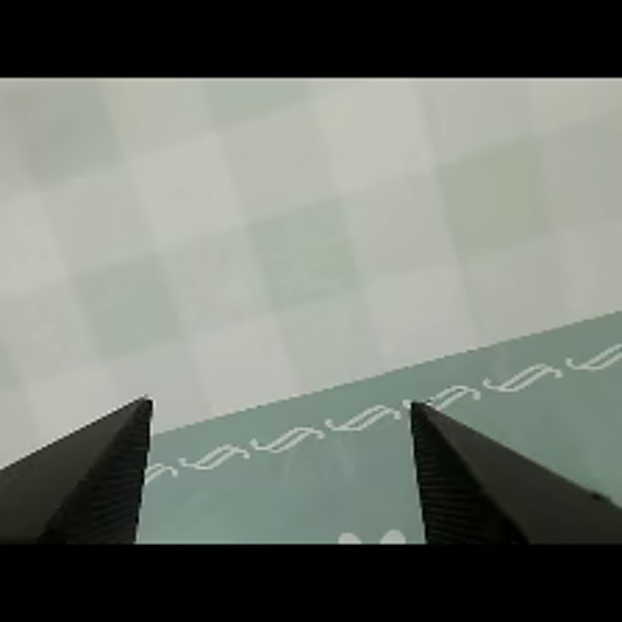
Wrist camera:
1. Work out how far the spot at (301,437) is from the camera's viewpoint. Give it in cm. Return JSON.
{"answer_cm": 29.2}
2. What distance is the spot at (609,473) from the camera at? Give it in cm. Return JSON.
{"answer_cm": 28.8}
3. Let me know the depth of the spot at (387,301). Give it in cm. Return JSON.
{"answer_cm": 27.2}
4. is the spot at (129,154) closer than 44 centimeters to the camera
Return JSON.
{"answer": true}
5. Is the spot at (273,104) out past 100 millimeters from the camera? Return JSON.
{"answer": true}
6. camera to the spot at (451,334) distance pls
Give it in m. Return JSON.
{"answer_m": 0.274}
